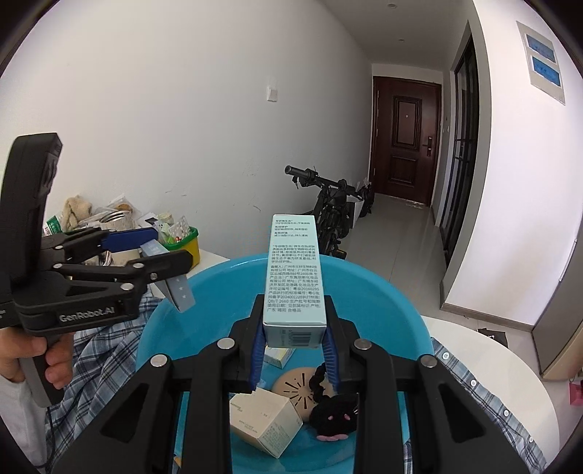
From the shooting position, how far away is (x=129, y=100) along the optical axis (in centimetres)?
48.8

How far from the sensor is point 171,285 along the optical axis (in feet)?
0.52

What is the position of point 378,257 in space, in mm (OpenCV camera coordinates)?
(826, 133, 1993)

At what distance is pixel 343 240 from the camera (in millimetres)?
2284

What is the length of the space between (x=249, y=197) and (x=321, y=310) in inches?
46.44

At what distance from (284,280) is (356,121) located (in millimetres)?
3089

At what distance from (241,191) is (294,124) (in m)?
0.66

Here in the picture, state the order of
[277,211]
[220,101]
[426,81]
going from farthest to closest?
1. [426,81]
2. [277,211]
3. [220,101]

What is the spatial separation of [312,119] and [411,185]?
270.5 cm

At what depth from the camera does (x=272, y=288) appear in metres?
0.10

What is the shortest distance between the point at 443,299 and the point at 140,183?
1.91 metres

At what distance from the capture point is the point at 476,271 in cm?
108.1

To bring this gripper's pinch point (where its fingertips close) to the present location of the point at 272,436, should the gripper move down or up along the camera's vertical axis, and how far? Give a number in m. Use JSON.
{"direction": "down", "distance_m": 0.149}

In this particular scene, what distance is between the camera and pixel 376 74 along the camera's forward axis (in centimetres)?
286.6

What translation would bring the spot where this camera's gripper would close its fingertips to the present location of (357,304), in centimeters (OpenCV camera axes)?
(10.2, 5.6, 19.2)

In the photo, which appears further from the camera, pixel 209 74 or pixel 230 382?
pixel 209 74

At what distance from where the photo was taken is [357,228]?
2.54 meters

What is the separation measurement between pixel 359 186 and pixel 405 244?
1364mm

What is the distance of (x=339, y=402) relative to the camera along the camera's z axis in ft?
0.61

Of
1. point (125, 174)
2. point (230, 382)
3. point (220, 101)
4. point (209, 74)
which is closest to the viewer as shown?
point (230, 382)

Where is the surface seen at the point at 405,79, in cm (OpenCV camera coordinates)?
(195.6, -278.2, 264.7)

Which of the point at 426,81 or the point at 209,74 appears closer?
the point at 209,74

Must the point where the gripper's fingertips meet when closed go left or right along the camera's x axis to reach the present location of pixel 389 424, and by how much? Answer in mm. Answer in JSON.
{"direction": "right", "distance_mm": 25}

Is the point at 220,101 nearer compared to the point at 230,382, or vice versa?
the point at 230,382

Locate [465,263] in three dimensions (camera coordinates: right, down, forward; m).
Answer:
(1.133, 0.129, 1.115)

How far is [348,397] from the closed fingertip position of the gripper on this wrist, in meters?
0.15

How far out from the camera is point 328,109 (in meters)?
1.77
